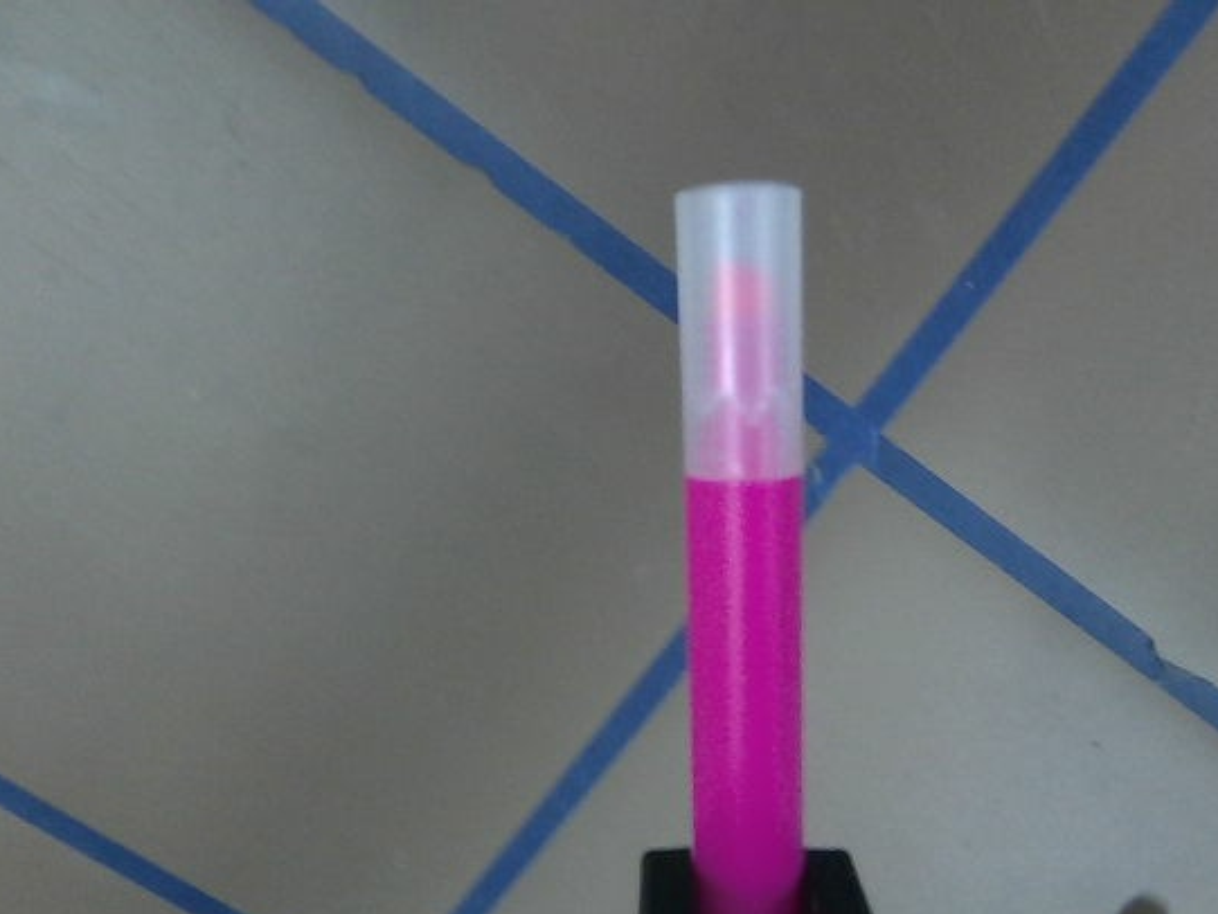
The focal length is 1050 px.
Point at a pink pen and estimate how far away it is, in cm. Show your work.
Pixel: (737, 226)
Edges: (689, 632), (799, 631)
Apparent size = sqrt((799 - 689)**2 + (632 - 631)**2) = 110 px
Physical size ~ 1.5 cm
Distance = focal length * physical size / apparent size = 1050 * 1.5 / 110 = 14.3 cm
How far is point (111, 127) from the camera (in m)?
0.260
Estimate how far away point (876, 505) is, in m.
0.291
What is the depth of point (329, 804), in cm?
32.4
